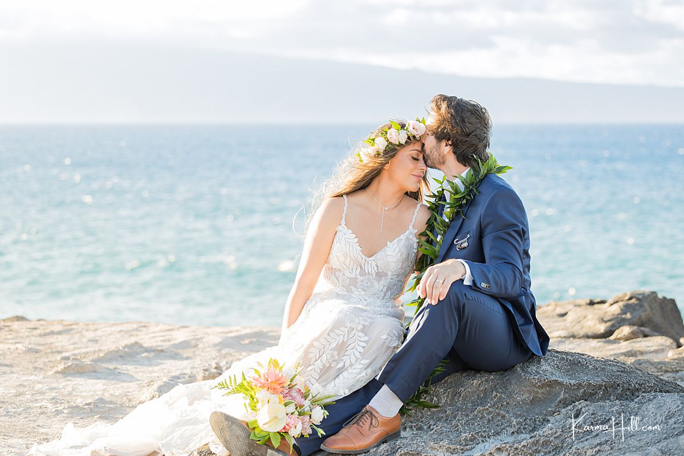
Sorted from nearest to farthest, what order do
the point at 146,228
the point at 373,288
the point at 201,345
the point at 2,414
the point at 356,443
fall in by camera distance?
the point at 356,443
the point at 373,288
the point at 2,414
the point at 201,345
the point at 146,228

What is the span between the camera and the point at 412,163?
4.56 m

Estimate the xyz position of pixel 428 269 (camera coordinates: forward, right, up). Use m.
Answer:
(3.78, 0.45, -0.21)

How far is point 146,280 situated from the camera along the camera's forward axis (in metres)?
16.4

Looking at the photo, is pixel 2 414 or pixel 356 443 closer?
pixel 356 443

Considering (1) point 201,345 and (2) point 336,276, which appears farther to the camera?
(1) point 201,345

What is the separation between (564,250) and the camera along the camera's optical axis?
763 inches

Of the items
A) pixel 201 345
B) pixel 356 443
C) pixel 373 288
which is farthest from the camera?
pixel 201 345

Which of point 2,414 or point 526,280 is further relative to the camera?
point 2,414

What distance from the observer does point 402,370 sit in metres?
3.73

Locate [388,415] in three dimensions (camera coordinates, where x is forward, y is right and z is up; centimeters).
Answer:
(374, 24, -96)

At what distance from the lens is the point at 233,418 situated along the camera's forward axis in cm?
364

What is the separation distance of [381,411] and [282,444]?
1.74 feet

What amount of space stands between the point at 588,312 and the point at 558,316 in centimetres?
71

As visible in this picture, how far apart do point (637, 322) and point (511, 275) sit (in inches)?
189

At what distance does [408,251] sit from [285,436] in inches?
57.8

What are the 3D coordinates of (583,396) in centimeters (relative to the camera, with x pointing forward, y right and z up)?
(393, 130, -91)

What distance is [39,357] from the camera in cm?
714

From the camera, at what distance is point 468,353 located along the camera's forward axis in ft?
12.9

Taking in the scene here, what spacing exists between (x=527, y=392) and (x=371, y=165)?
1.73 metres

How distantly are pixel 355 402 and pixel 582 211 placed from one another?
2395 centimetres

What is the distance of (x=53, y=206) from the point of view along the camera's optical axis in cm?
2791

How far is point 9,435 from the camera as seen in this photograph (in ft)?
16.0
